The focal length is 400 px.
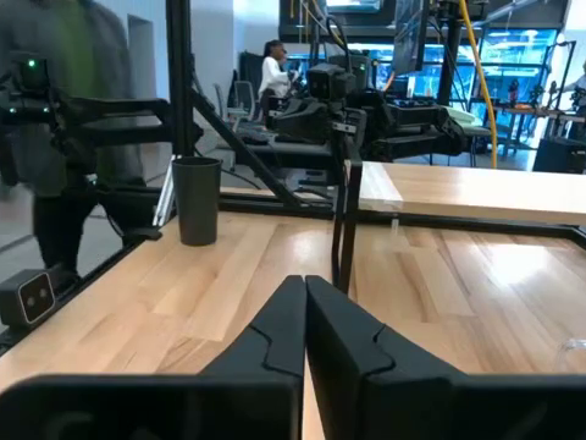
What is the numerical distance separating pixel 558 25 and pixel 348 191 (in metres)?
5.069

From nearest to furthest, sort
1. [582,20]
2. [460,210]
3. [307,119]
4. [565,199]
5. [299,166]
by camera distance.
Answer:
[460,210] < [565,199] < [307,119] < [299,166] < [582,20]

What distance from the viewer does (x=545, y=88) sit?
4.282m

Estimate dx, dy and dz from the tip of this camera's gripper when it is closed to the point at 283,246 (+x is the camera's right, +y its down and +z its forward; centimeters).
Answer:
(-2.0, 2.3, 53.3)

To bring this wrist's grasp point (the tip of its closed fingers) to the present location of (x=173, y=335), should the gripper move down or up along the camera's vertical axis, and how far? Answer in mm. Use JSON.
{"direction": "down", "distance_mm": 100}

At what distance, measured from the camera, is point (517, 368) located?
1.276 ft

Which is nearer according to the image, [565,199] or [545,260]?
[565,199]

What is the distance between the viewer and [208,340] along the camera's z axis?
39.8 cm

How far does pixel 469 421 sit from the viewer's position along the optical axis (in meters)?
0.035

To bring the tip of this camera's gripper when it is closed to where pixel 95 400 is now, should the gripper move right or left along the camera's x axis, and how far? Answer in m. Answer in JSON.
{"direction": "left", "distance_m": 0.021}

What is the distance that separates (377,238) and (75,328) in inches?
19.21

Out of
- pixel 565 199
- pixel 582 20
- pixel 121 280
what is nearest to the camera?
pixel 565 199

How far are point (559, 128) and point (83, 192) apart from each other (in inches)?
185.35

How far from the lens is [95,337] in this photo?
1.269 feet

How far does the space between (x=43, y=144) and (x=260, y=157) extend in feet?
1.852

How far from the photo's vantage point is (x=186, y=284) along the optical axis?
504 millimetres

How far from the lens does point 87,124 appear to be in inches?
30.89

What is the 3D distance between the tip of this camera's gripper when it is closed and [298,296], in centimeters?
2.1

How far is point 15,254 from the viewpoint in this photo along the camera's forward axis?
2.335 meters

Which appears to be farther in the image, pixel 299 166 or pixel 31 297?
pixel 299 166

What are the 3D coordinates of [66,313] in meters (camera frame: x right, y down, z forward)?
(-0.251, 0.104, 0.422)

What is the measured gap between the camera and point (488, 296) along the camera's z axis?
520 mm

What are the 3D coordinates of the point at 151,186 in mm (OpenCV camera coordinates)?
(-324, -77, 891)

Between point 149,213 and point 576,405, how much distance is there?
0.838m

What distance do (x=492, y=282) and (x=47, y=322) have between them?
559mm

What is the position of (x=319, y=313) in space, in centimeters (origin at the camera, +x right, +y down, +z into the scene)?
(0.5, 2.0, 8.4)

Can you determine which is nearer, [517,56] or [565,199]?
[565,199]
